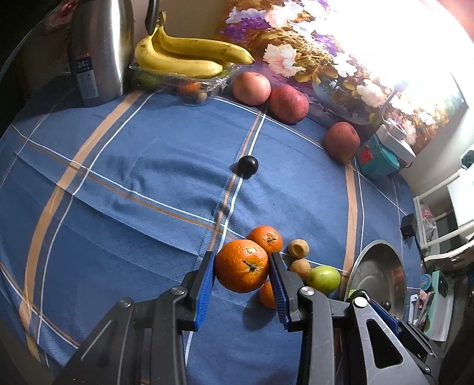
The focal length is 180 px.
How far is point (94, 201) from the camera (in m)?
0.17
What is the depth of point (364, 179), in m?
0.34
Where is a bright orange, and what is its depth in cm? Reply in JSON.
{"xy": [241, 264], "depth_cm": 10.4}
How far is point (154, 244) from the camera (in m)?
0.18
